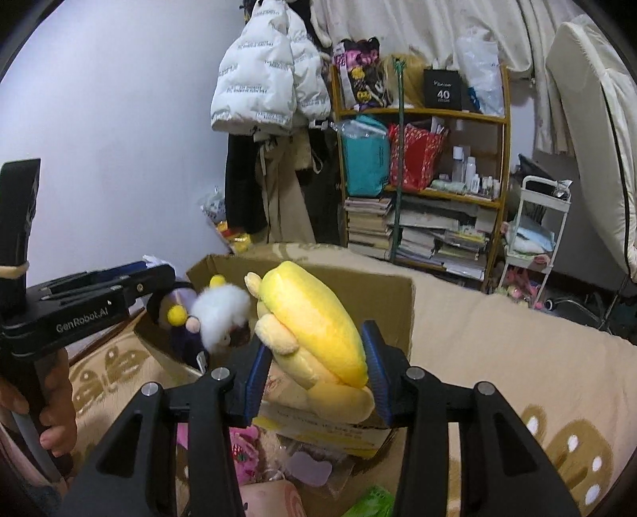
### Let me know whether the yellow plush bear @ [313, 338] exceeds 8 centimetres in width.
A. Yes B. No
B. No

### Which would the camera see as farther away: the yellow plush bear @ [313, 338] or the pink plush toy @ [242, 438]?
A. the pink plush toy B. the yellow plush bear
A. the pink plush toy

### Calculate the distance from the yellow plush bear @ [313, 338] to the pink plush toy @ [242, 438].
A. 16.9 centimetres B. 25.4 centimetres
A. 16.9 centimetres

